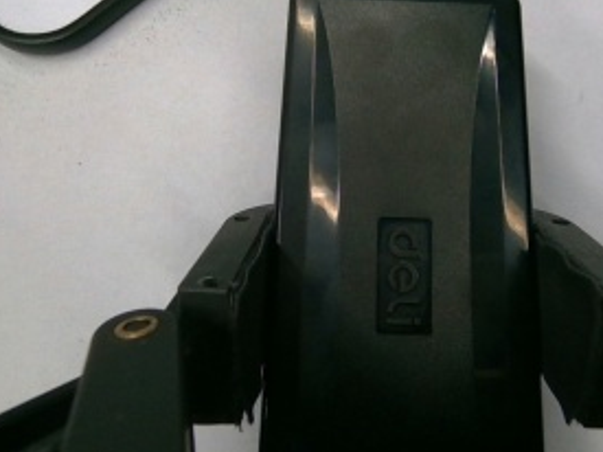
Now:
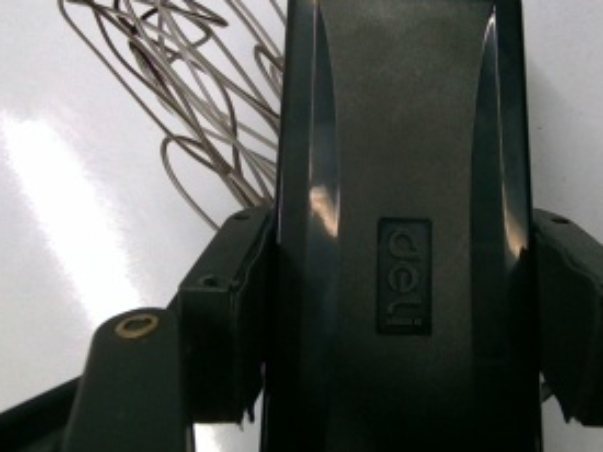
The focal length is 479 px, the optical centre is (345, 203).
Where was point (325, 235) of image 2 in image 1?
moved
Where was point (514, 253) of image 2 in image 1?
moved
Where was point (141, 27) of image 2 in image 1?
out of view
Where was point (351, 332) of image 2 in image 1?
moved
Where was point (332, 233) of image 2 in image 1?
moved
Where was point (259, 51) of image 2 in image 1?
out of view
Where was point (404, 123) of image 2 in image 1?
moved
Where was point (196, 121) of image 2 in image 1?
out of view
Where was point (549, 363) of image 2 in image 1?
on the gripper
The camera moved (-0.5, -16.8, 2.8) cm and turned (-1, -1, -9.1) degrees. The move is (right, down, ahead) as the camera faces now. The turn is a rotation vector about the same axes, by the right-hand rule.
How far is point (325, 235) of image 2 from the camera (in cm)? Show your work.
Match in image 1: it moved, so can't triangulate
Depth ≈ 8.0 cm
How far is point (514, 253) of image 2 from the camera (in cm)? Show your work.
Match in image 1: it moved, so can't triangulate
Depth ≈ 8.0 cm
